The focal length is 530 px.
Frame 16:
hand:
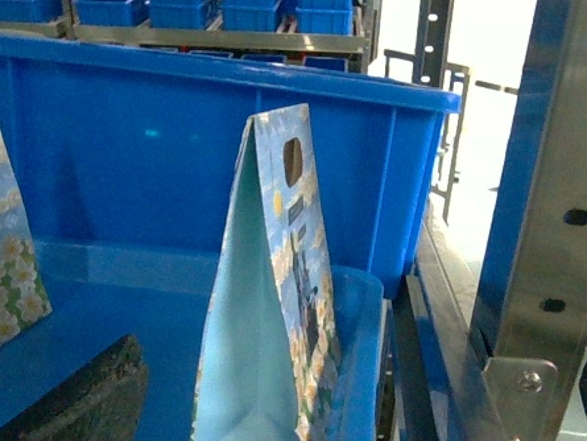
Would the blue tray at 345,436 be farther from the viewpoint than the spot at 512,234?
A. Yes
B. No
B
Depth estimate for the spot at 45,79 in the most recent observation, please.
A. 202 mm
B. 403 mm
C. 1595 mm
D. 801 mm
B
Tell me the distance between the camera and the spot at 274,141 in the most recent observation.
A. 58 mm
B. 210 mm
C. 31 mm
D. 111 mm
B
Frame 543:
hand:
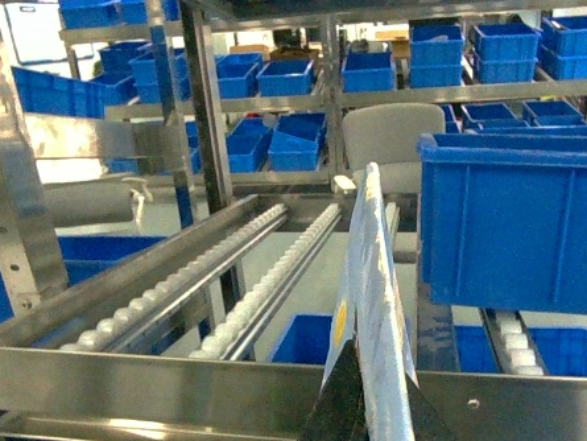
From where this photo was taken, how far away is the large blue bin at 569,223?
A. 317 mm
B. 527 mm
B
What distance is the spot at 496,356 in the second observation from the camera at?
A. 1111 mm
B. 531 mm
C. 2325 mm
B
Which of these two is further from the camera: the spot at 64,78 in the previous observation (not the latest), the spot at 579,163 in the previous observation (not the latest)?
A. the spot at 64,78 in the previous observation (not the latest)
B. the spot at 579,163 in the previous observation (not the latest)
A
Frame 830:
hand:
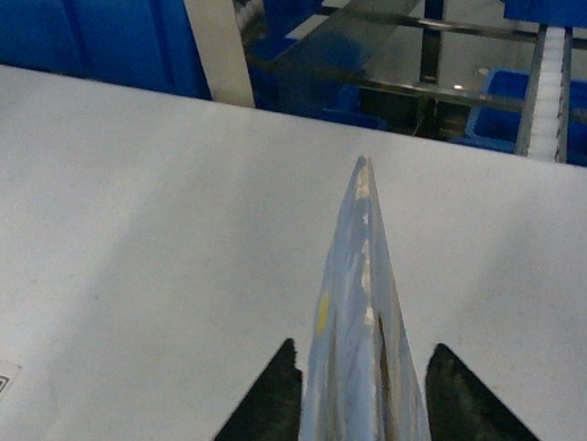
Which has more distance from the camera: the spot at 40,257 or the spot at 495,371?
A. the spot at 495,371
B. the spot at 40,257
B
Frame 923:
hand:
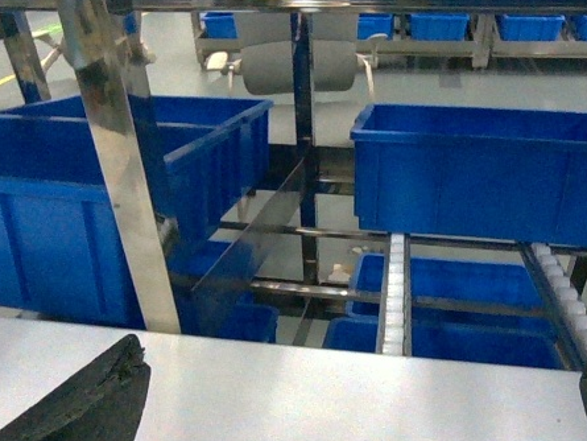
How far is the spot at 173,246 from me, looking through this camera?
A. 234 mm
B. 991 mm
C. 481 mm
C
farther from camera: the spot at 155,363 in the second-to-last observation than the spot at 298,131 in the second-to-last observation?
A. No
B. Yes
A
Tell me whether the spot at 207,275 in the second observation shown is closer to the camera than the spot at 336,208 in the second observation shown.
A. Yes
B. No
A
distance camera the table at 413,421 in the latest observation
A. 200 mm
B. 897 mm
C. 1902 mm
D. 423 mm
D
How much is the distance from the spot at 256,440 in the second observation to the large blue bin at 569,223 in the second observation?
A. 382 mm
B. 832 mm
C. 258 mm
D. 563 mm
A
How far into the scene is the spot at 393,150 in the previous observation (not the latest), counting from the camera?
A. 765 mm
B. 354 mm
B
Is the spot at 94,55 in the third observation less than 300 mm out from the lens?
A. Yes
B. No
B
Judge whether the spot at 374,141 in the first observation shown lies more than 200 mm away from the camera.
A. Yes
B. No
A
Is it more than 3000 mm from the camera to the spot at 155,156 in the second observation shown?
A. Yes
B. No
B
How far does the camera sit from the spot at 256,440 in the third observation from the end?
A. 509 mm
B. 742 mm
A
